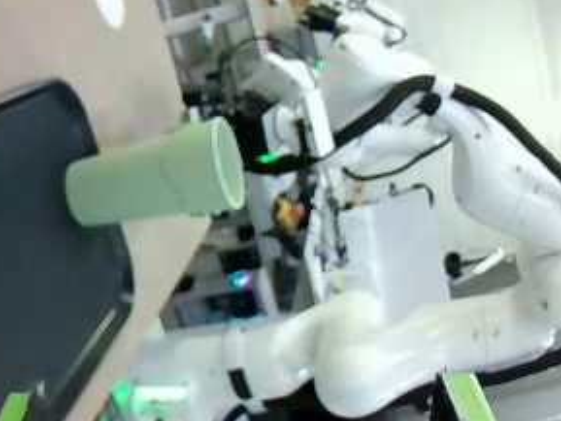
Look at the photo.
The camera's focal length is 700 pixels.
**Could you estimate how far pixel (65, 214) is from the camera?**
65 centimeters

**Could you figure out which of pixel (412, 241) and pixel (204, 418) is farther away?**
Pixel (412, 241)

**how far between pixel (412, 241) and pixel (80, 369)**
207 centimeters

**Check whether pixel (414, 350) lies at a greater depth than pixel (80, 369). Reply YES or NO.**
YES

**Now find how far pixel (65, 214) is from pixel (414, 350).**
53 centimeters

**Distance of pixel (0, 140) from the lens?**
56 centimeters

**Estimate the distance from the camera to pixel (420, 224).**
262 centimeters

